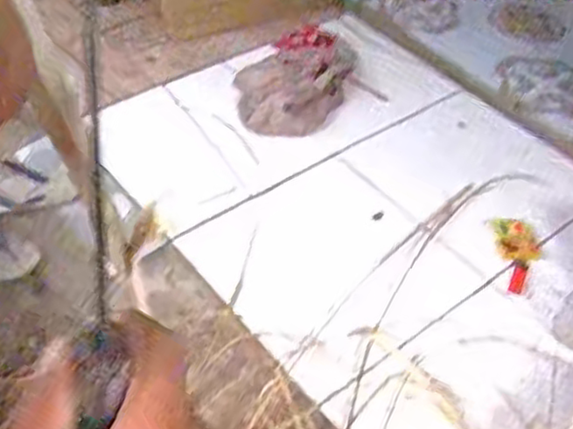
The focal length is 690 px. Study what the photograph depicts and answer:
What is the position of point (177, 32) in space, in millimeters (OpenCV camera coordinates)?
(-264, -439, 1657)

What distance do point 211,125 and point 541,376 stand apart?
773 millimetres

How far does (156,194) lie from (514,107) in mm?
817

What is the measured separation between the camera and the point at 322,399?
103.1cm

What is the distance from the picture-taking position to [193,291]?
116.1 centimetres

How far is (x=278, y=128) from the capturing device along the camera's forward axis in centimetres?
140.5

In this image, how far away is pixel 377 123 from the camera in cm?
145.9

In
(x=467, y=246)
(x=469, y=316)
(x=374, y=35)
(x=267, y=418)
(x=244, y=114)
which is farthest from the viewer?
(x=374, y=35)

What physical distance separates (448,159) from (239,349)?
613 millimetres

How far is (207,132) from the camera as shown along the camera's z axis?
55.23 inches

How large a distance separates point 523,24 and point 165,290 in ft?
3.48

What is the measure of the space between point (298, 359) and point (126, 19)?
3.107ft

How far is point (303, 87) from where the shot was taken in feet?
4.78

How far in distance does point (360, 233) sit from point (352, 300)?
0.526 feet

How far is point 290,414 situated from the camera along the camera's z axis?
1012 millimetres

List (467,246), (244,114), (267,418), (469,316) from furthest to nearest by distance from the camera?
1. (244,114)
2. (467,246)
3. (469,316)
4. (267,418)

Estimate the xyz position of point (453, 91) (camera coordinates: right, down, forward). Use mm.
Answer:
(372, -276, 1568)

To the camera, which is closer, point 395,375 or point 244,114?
point 395,375

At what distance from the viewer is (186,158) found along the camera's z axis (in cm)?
134.5

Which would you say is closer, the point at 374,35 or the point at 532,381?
the point at 532,381

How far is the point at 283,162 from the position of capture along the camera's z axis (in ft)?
4.42

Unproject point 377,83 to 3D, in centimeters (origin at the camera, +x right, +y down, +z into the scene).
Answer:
(20.0, -29.0, 154.0)

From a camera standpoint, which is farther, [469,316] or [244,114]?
[244,114]
